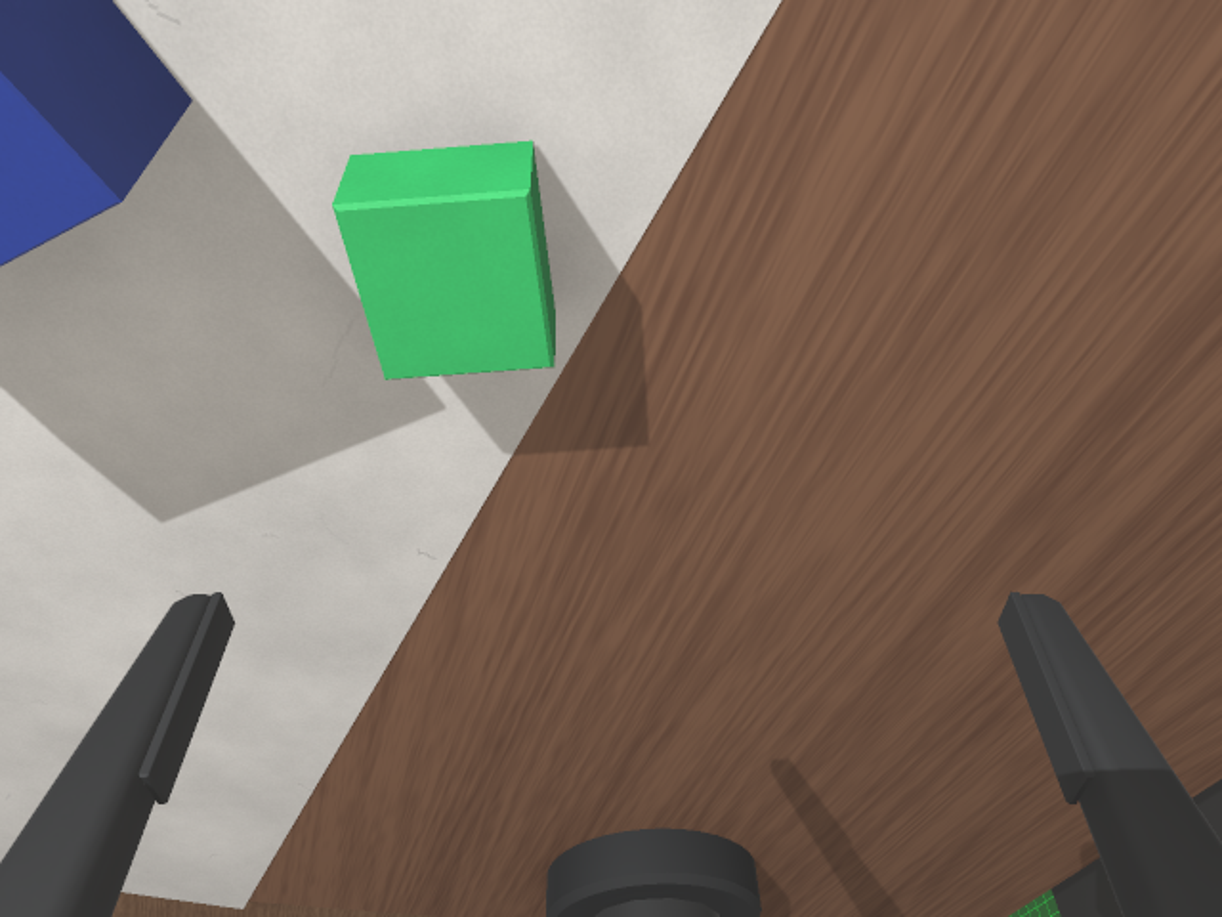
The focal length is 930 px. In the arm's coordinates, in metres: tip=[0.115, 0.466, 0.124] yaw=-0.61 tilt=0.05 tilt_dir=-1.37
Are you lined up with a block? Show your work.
Block: pixel (449, 258)
Where the gripper would land: (597, 206)
Error right in the picture ≈ -0.027 m
Error up in the picture ≈ 0.002 m
Picture right, in the arm's axes = (cos(yaw), sin(yaw)) = (cos(-0.61), sin(-0.61)) = (0.820, -0.573)
Picture up, in the arm's axes = (-sin(yaw), cos(yaw)) = (0.573, 0.820)
Move = error right · picture right + error up · picture up = -0.027 · (0.820, -0.573) + 0.002 · (0.573, 0.820) = (-0.021, 0.017) m
New position = tip + move = (0.115, 0.466) + (-0.021, 0.017) = (0.094, 0.483) m
Length of the move = √((-0.021)² + 0.017²) = 0.027 m
Lined up (within 0.02 m)? 0.027 ≥ 0.02, so no
